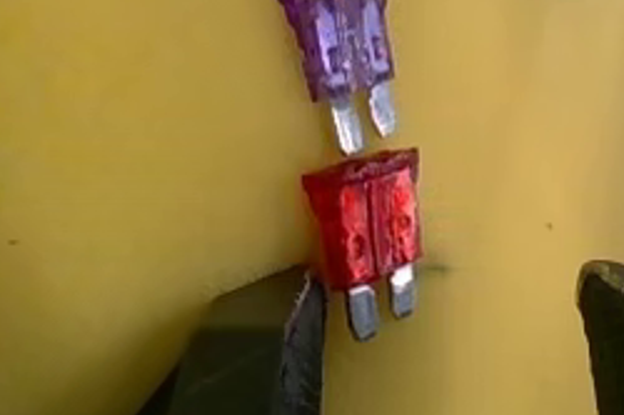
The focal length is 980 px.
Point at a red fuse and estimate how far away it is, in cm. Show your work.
Location: (363, 198)
Edge pixels: (358, 161), (396, 316)
Apparent size = sqrt((396 - 358)**2 + (316 - 161)**2) = 160 px
Real size ~ 1.8 cm
Distance = focal length * real size / apparent size = 980 * 1.8 / 160 = 11.0 cm
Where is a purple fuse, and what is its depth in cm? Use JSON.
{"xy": [335, 11], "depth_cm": 10.6}
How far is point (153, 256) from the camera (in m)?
0.079
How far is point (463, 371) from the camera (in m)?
0.119
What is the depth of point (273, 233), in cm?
9.5
